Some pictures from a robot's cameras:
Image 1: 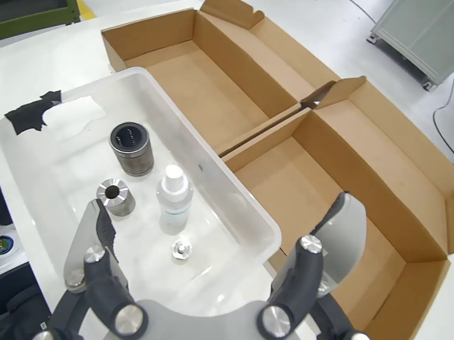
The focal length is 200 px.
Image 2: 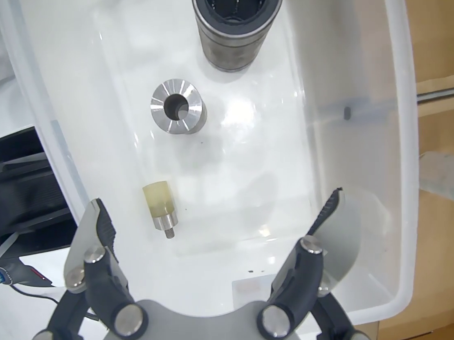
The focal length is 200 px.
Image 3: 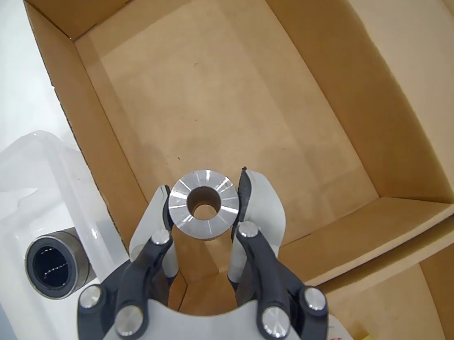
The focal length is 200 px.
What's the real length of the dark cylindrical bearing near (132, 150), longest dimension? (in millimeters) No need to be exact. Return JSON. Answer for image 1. {"answer_mm": 79}
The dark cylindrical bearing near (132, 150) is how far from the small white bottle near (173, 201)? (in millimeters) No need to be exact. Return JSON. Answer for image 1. {"answer_mm": 104}
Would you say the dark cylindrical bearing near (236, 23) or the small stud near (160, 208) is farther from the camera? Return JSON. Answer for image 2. {"answer": "small stud"}
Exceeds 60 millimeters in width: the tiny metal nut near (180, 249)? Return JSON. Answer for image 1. {"answer": false}
